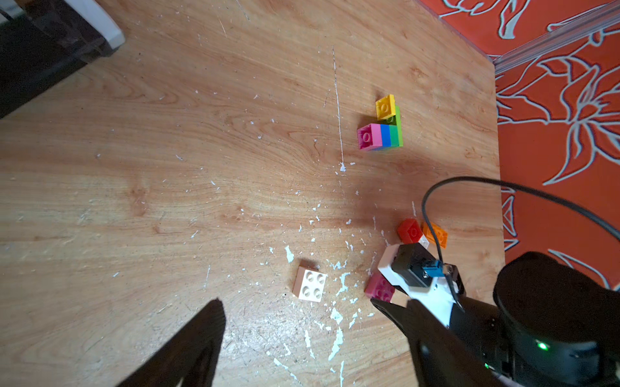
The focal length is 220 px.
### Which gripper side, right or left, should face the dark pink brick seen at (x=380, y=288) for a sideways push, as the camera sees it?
right

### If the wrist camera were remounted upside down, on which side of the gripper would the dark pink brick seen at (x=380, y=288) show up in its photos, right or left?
left

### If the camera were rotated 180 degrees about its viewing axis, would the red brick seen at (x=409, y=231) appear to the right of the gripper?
no

